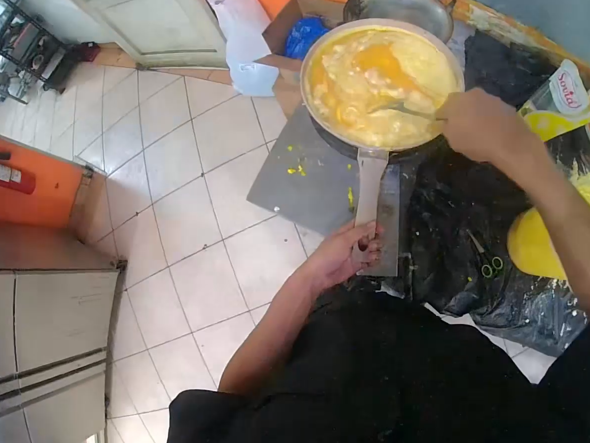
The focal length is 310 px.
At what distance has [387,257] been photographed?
61.8 cm

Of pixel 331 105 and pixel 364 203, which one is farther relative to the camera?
pixel 331 105

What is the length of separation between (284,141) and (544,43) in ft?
2.844

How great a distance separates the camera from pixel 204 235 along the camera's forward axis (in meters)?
1.611

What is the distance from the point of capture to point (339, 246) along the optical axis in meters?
0.441

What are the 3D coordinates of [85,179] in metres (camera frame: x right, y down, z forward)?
(-1.484, -0.325, 1.761)

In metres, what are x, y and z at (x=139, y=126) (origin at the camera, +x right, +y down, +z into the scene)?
(-1.005, -0.608, 1.707)

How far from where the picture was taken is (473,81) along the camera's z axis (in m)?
0.663

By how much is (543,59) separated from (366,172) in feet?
2.534

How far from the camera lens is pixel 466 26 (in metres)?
0.672

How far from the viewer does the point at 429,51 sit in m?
0.498

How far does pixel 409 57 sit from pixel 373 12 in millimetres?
321

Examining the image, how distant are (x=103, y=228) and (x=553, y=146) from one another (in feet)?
7.385

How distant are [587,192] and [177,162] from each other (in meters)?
1.809

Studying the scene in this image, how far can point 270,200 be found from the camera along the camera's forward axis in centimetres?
72.9

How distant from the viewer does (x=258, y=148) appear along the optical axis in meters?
1.625

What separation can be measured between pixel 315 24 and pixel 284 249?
1052mm

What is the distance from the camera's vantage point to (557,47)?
1.895 feet

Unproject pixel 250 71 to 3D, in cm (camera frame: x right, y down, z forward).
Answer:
(-24.9, -74.8, 140.5)
